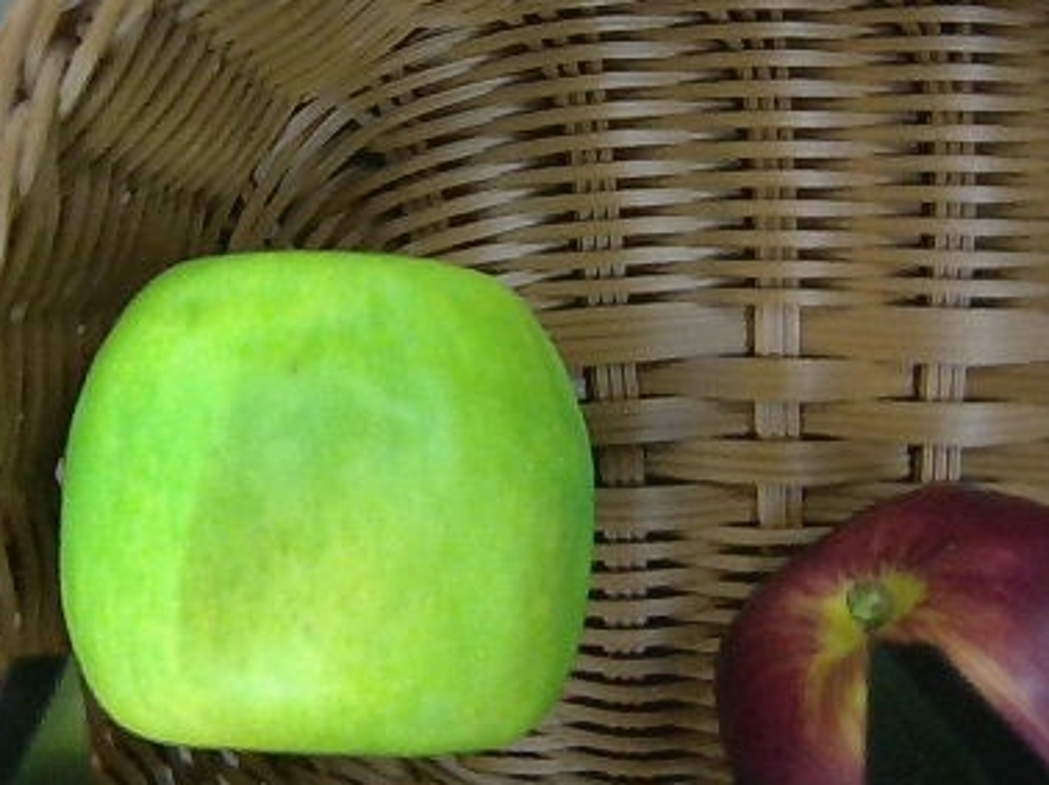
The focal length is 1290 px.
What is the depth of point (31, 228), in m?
0.19
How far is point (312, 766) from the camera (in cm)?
24.2
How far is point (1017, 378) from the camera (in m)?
0.24
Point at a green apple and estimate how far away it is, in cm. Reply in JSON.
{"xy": [328, 470], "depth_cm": 17.7}
